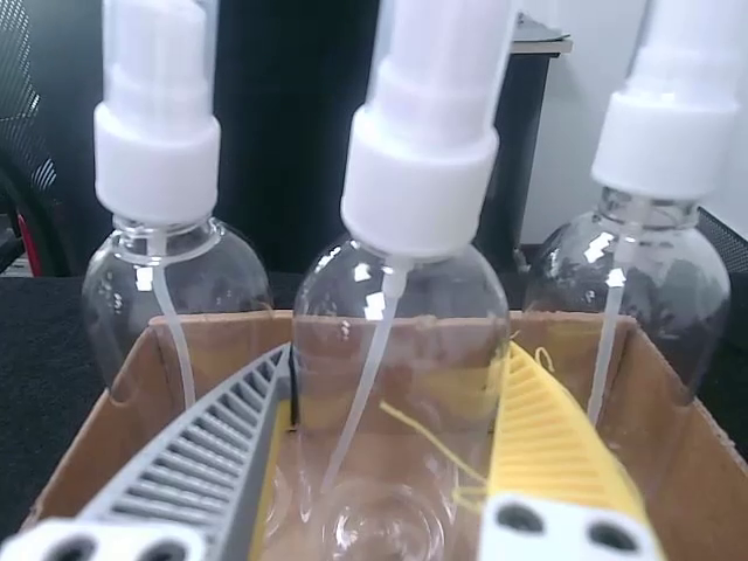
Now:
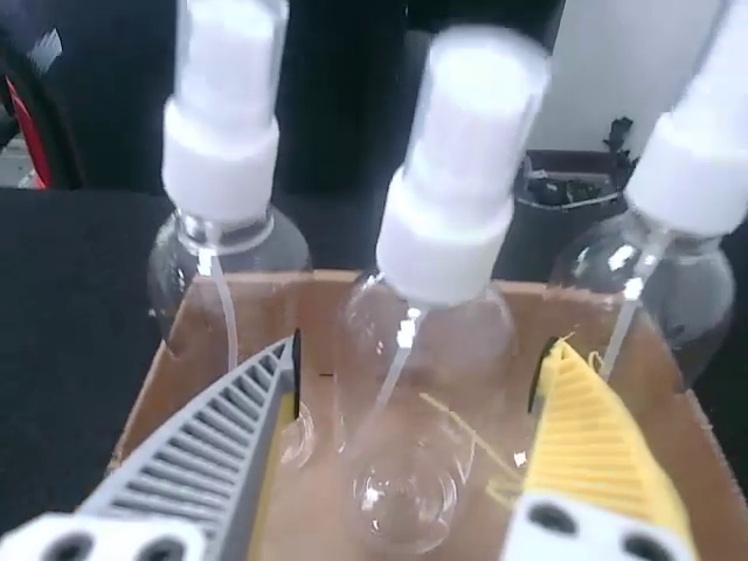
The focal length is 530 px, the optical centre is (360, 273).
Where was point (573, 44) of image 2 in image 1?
[551, 137]
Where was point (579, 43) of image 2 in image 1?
[556, 136]
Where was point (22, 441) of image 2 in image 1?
out of view
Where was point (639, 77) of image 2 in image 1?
hidden
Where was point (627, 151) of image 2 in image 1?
hidden
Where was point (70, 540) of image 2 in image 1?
on the gripper
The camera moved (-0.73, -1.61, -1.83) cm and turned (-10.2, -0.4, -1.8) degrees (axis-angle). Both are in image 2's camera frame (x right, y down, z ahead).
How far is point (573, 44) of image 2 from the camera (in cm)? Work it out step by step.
Same point in image 1: (551, 137)
Lens distortion: small
Corrected for the turn = (551, 137) rotated by (10.2, 0.4, 1.8) degrees = (574, 37)
Disparity in y = 37 - 44 = -7 px, too small to triangulate
Depth ≈ 147.7 cm
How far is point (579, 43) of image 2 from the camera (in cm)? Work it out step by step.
Same point in image 1: (556, 136)
Lens distortion: small
Corrected for the turn = (556, 136) rotated by (10.2, 0.4, 1.8) degrees = (579, 36)
Disparity in y = 36 - 43 = -7 px, too small to triangulate
Depth ≈ 147.5 cm
